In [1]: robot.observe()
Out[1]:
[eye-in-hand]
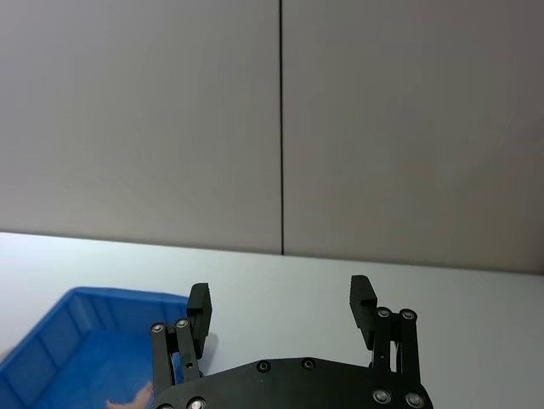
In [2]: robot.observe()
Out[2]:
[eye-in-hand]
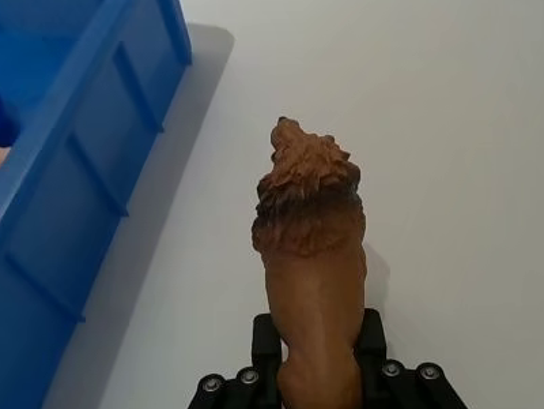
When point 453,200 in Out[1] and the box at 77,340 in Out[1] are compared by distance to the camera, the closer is the box at 77,340 in Out[1].
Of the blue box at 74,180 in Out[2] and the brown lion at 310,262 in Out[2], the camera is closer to the brown lion.
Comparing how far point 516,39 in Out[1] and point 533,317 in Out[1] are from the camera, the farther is point 533,317 in Out[1].
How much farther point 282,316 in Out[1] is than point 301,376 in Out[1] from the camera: 36.0 centimeters.
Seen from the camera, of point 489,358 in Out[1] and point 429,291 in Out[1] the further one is point 429,291 in Out[1].
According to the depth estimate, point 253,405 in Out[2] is 14.4 centimeters from the camera.
